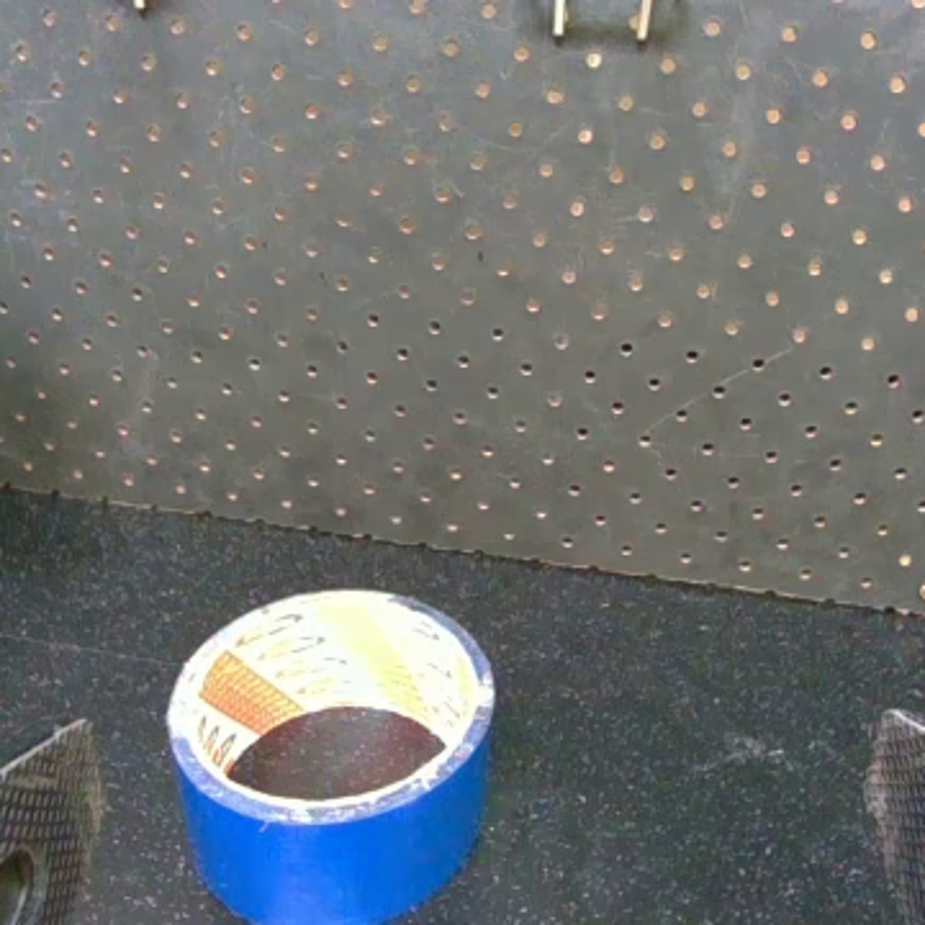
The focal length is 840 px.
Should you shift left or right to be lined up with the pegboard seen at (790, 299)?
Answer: Right.
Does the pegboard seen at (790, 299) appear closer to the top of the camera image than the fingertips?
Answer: Yes.
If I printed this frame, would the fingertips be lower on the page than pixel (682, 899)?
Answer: No.
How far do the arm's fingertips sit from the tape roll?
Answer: Around 19.8 cm.
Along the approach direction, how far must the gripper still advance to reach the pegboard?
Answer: Around 22.7 cm.
